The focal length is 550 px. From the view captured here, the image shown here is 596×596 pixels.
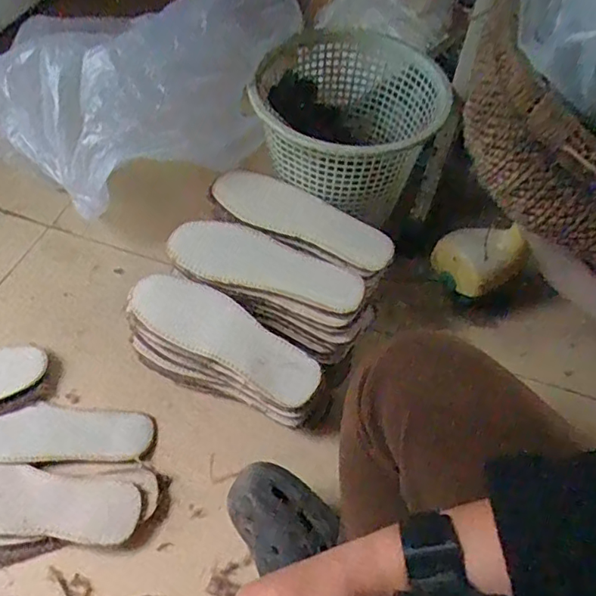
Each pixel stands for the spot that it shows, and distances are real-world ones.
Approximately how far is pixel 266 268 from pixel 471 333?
1.142 feet

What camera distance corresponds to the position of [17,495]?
59.7 centimetres

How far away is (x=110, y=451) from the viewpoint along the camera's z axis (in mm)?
641

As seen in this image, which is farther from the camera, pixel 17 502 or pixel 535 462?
pixel 17 502

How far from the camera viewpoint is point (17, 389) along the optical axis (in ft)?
2.186

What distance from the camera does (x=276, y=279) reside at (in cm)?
66.1

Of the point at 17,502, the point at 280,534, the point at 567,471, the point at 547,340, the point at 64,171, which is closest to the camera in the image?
the point at 567,471

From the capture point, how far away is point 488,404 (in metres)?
0.451

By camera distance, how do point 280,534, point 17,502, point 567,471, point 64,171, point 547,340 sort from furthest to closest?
point 547,340 → point 64,171 → point 17,502 → point 280,534 → point 567,471

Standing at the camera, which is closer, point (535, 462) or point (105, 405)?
point (535, 462)

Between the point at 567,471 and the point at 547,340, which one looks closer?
the point at 567,471

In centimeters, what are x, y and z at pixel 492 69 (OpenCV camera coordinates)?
(16.3, -19.1, 45.8)

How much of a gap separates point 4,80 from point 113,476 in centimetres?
47.7

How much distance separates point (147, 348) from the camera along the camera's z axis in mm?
659

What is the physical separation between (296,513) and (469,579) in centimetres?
21.3

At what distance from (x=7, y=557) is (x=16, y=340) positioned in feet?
0.901

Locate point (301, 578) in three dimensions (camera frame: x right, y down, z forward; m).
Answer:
(0.002, 0.183, 0.355)

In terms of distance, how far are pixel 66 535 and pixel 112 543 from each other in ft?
0.159

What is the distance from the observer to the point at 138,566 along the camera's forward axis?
583mm

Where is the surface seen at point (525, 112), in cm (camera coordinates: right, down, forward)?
(19.0, -15.6, 45.7)

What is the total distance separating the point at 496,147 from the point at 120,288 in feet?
1.746

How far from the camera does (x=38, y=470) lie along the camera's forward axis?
0.618 m

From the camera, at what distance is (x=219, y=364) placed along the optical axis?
1.963ft
